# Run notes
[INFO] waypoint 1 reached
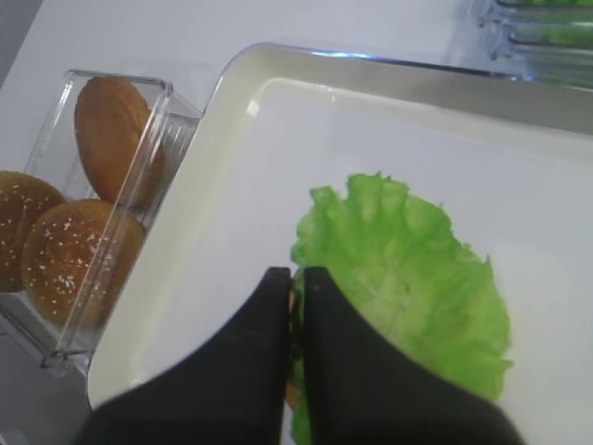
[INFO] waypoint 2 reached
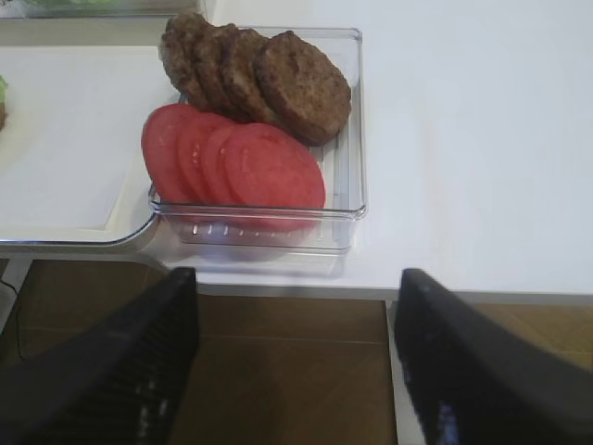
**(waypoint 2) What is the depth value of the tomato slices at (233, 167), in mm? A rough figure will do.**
roughly 287 millimeters

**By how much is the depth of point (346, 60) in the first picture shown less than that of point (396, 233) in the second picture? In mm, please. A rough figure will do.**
68 millimeters

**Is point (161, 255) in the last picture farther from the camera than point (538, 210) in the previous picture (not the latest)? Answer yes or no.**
yes

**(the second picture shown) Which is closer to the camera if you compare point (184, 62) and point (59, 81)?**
point (184, 62)

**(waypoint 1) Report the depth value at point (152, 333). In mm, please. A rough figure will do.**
roughly 303 millimeters

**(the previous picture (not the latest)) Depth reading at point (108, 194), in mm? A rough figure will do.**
roughly 325 millimeters

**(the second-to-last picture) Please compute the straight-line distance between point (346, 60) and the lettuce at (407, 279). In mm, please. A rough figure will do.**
roughly 147 millimeters

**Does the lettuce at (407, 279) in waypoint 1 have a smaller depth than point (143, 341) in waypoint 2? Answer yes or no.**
no

